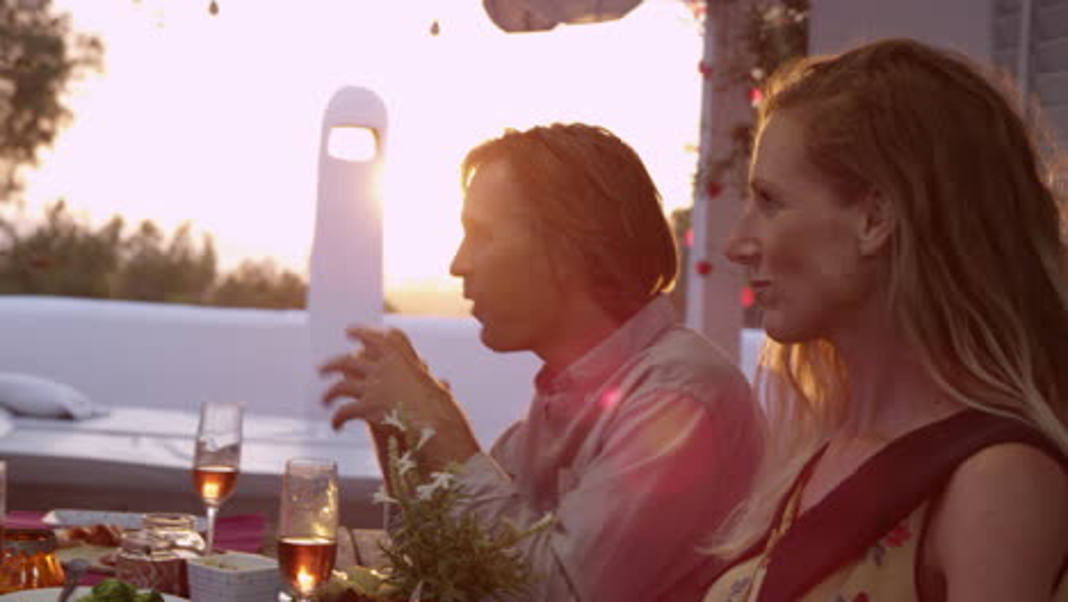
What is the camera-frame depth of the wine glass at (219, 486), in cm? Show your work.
Edges: (222, 403), (207, 552)
Physical size across the view ≈ 25.8 cm
Size in pixels = √((222 − 207)² + (552 − 403)²) = 150 px
Focal length ≈ 1330 px
Depth = focal length × physical size ÷ size in pixels = 1330 × 25.8 ÷ 150 = 228.8 cm
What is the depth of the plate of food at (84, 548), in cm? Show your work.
Edges: (54, 532), (123, 532)
Physical size across the view ≈ 11.8 cm
Size in pixels = 123 − 54 = 69 px
Depth = focal length × physical size ÷ size in pixels = 1330 × 11.8 ÷ 69 = 227.4 cm
